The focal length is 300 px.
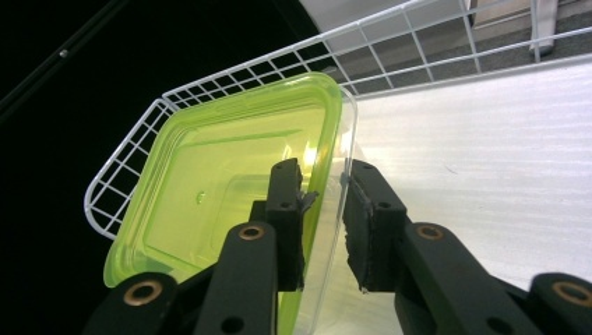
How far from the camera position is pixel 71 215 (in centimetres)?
97.9

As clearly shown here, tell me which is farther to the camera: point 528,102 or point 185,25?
point 185,25

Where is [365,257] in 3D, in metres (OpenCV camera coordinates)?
(0.018, 0.023, 0.078)

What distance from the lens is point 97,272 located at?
104.2 cm

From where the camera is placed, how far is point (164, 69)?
46.75 inches

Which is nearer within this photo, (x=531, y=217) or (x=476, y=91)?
(x=531, y=217)

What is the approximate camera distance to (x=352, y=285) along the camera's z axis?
0.12 m

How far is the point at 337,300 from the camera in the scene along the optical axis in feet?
0.39

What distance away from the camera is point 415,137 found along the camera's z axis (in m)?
0.16

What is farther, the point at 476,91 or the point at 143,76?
the point at 143,76

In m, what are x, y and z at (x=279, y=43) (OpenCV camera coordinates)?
(-0.066, -0.527, 1.297)

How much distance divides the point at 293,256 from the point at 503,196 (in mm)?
94

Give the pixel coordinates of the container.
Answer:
(224, 182)

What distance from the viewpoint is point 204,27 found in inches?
49.89

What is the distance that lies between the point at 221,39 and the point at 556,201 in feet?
4.61

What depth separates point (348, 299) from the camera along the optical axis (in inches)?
4.69

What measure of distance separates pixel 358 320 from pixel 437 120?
0.352ft

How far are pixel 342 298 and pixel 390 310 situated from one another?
0.80 inches
